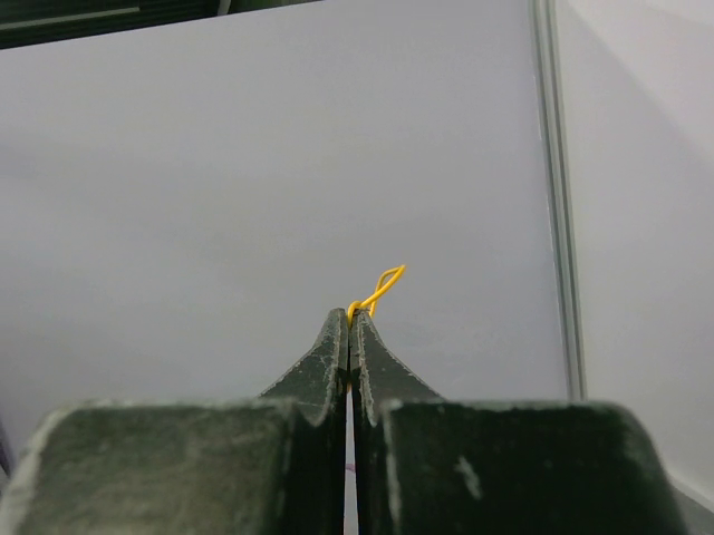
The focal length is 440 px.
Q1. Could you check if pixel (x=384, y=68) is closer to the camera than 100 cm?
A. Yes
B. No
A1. A

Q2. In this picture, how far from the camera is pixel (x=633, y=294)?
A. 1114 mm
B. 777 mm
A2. B

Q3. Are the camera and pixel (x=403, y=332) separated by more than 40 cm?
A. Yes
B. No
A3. A

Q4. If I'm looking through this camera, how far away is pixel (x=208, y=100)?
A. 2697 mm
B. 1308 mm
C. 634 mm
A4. C

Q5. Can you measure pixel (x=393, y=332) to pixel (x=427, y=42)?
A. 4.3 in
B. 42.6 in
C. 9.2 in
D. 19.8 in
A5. D

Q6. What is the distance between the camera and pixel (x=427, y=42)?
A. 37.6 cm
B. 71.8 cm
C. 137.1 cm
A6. B

